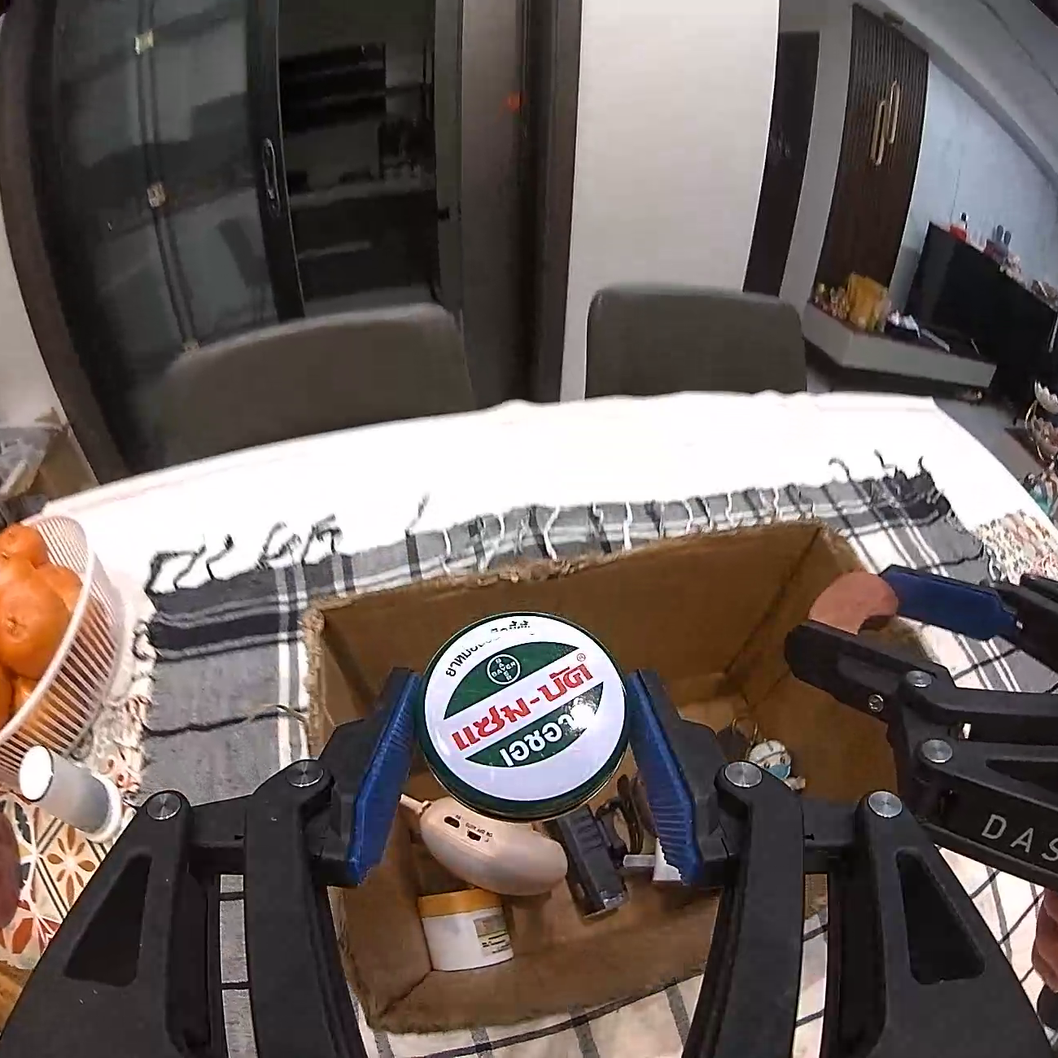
Query: Find the true width of the white lid. Reply in plain English.
Result: A gripper closing on the white lid needs an opening of about 1.8 inches.
Query: Which is closer: the white jar, the white lid? Reply in plain English.
Result: Measured from the camera, the closer of the white jar and the white lid is the white lid.
Query: Give me the range from the camera to the open cardboard box. Reply in plain English.
Result: Seen from the camera, the open cardboard box lies at a depth of 8.9 inches.
